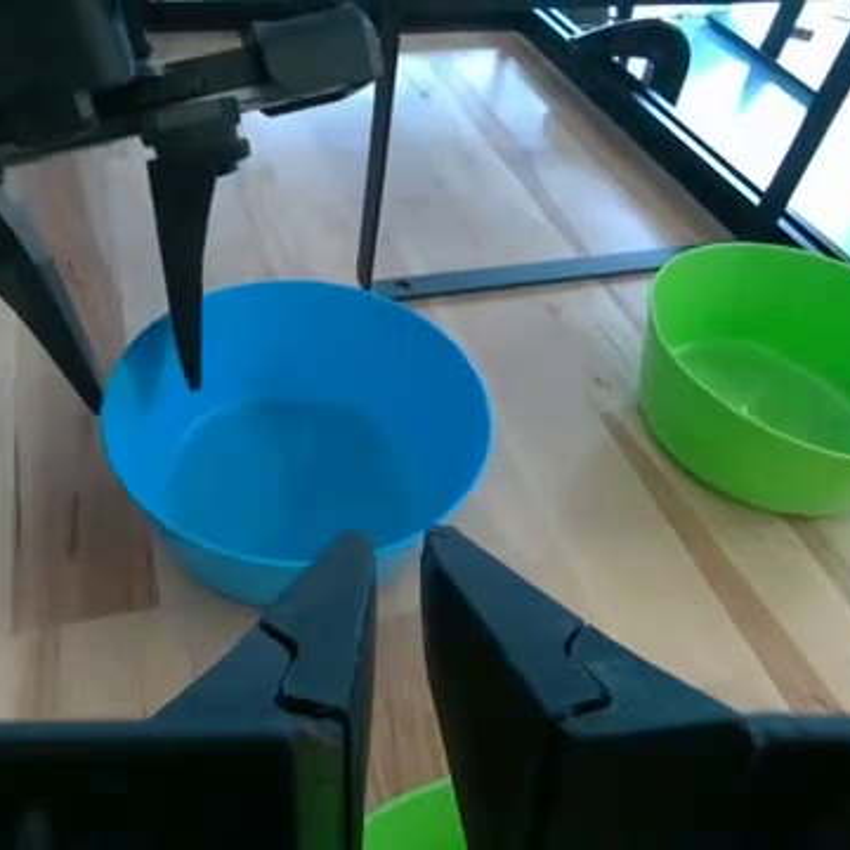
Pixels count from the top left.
Would a 10 cm advance of the TCP along its approach vector fall short of the blue mini bowl near (x=296, y=461)? Answer yes or no.
Answer: Yes.
side-to-side offset of the blue mini bowl near (x=296, y=461) from fingertips
(in cm) No need to be exact.
Answer: Left by 2 cm.
